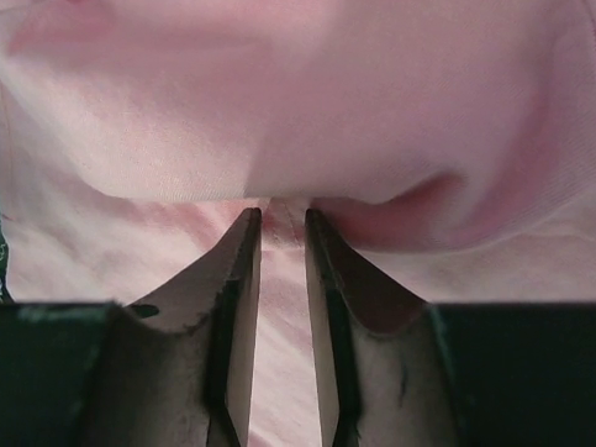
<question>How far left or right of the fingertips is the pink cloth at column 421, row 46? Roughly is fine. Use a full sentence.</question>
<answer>The left-right offset of the pink cloth at column 421, row 46 with respect to the end effector is 0.03 metres right.</answer>
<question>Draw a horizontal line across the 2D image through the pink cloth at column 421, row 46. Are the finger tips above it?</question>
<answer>No.</answer>
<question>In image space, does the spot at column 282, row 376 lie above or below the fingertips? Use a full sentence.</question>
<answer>The spot at column 282, row 376 appears below the fingertips in the picture.</answer>
